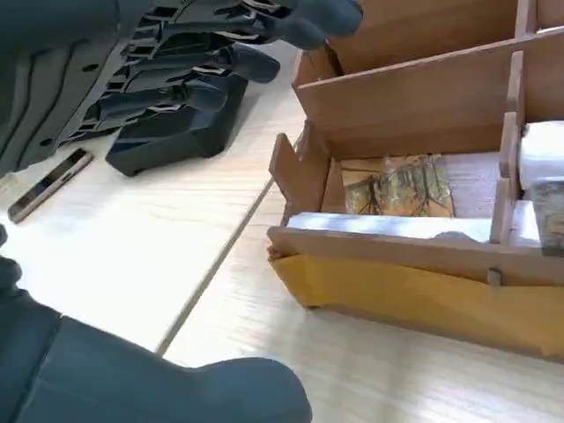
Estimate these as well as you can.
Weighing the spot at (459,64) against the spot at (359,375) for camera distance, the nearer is the spot at (459,64).
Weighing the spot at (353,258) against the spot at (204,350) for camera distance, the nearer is the spot at (353,258).
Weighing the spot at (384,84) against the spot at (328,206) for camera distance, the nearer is the spot at (384,84).
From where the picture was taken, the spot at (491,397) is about 0.153 meters away.
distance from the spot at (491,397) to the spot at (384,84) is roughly 0.136 meters
